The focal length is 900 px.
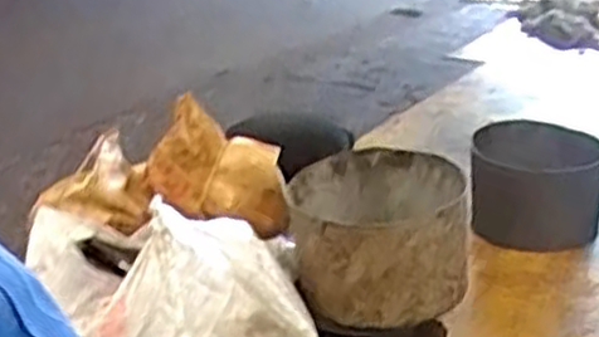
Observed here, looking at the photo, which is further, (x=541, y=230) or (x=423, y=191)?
(x=541, y=230)

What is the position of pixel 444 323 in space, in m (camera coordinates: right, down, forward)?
(0.248, 0.265, 1.509)

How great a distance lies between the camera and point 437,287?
4.369ft

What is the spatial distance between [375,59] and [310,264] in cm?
159.4

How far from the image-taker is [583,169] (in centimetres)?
167.8

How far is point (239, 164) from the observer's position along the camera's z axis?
1456mm

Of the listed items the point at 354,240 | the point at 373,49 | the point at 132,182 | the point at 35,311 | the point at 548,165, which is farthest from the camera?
the point at 373,49

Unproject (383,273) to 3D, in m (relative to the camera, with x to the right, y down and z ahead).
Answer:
(0.122, 0.153, 1.304)

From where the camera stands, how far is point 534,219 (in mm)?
1741

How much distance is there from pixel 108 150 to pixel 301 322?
1.301ft

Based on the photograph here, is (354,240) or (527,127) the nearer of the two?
(354,240)

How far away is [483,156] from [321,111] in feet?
3.03

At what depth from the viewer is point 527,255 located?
5.612ft

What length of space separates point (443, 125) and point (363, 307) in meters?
1.16

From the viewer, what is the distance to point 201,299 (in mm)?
1218

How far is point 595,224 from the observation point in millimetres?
1790

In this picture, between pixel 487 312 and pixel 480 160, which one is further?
pixel 480 160

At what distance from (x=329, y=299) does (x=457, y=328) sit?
29.1cm

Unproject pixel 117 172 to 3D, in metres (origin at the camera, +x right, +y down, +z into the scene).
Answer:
(-0.277, 0.008, 1.413)

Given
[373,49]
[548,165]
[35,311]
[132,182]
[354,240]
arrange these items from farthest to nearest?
1. [373,49]
2. [548,165]
3. [132,182]
4. [354,240]
5. [35,311]

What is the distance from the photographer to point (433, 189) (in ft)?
5.01

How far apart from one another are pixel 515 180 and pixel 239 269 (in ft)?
2.19

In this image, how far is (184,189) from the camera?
1395mm
